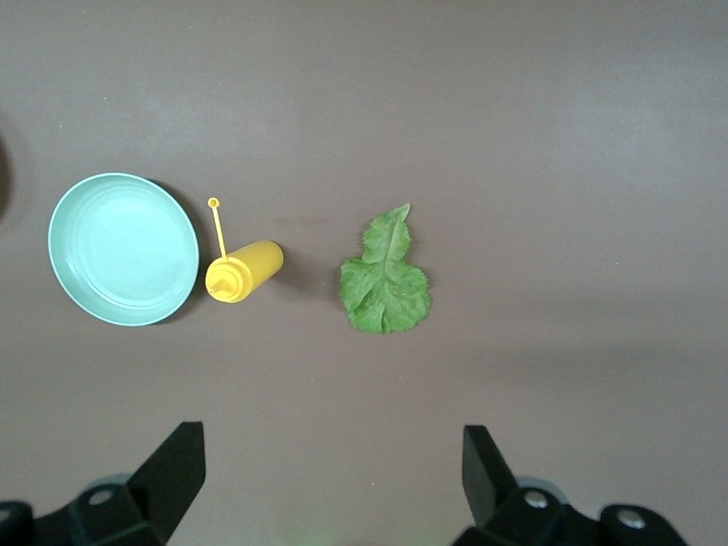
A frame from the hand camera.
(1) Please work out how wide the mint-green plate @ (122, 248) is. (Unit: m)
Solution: Maybe 0.198 m.
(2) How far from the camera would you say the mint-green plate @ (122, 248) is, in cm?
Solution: Approximately 58.1 cm.
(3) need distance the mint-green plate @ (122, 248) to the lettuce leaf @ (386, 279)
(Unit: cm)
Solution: Straight line: 35.2 cm.
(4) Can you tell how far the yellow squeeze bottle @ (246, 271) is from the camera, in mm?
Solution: It's 440 mm away.
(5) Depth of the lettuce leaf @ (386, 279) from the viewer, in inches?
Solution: Maybe 22.2 in.
